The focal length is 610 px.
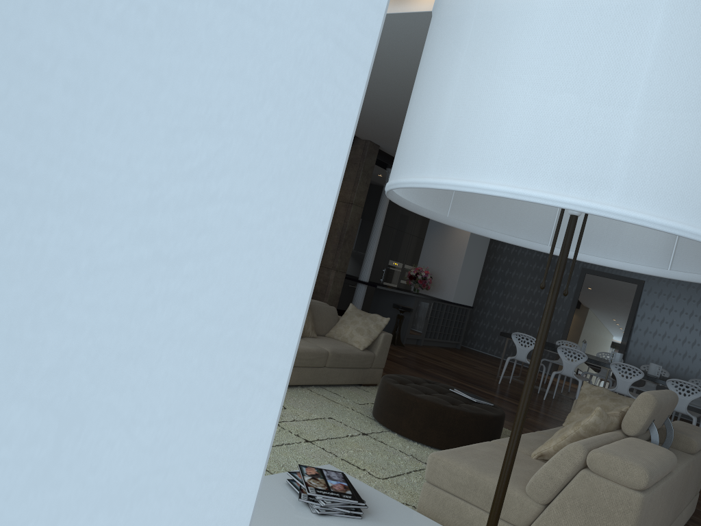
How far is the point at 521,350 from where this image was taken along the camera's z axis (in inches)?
353

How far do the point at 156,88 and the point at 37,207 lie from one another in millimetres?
54

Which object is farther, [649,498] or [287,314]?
[649,498]

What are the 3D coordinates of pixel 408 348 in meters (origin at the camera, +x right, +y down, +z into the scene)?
(1.00, 1.48, 10.47)

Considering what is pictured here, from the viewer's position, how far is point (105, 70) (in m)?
0.19

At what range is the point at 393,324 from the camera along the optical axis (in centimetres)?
1115

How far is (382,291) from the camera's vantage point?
11.4 meters

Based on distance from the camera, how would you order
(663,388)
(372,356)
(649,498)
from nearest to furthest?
(649,498) < (372,356) < (663,388)

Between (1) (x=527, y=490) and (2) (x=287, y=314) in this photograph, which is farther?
(1) (x=527, y=490)

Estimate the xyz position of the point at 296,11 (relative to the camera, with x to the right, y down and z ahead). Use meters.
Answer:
(-0.02, -0.10, 0.24)

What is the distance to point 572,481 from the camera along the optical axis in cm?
272

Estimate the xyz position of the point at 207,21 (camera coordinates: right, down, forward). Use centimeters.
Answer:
(-5, -8, 21)

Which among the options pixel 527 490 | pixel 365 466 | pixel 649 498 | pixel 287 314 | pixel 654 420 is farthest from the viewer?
pixel 365 466

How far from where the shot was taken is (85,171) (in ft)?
0.62

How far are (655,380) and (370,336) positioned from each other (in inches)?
182

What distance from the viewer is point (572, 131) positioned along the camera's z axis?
0.80 m

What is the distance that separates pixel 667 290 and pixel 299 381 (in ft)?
29.2

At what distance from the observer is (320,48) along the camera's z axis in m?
0.25

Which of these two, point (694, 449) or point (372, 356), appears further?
point (372, 356)

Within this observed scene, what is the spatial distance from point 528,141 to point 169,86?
697 mm

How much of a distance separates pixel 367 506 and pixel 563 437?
4.60 feet

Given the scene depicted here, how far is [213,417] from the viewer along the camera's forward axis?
251 millimetres

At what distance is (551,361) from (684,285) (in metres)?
3.27
